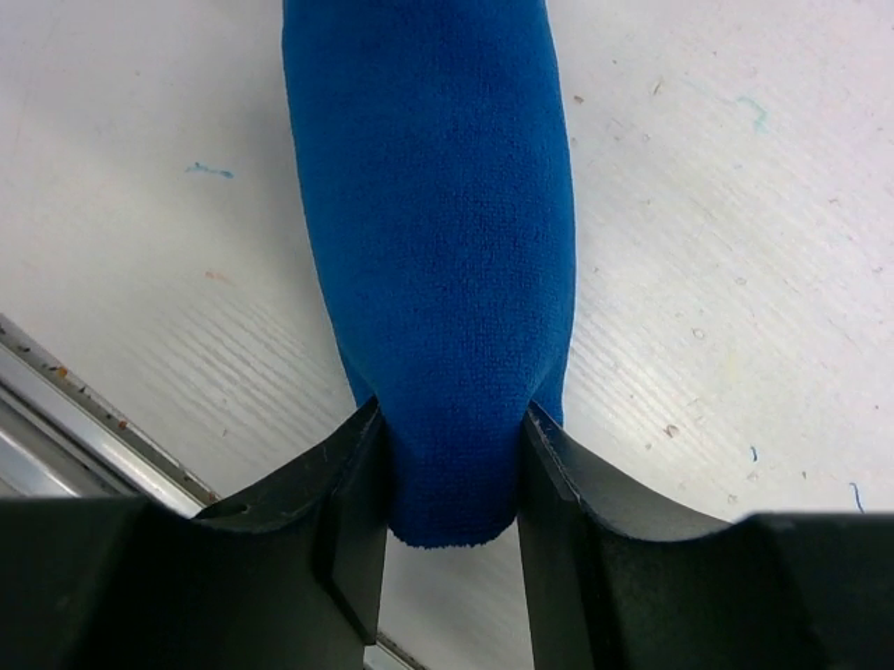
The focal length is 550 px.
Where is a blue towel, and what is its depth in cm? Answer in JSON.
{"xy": [426, 101], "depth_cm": 13.4}
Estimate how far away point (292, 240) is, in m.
0.19
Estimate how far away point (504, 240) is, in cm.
13.0
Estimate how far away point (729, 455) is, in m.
0.19
